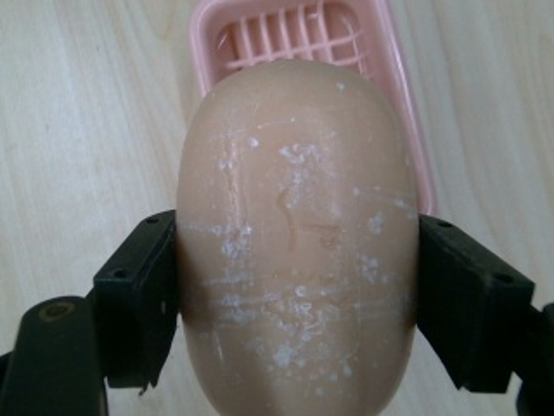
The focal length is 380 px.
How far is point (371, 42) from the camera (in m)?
0.156
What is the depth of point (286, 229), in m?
0.071
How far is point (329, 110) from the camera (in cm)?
7.5
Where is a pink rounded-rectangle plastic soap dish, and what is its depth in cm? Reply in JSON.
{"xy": [246, 32], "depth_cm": 16.0}
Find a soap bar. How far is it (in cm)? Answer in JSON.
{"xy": [298, 243], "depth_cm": 7.1}
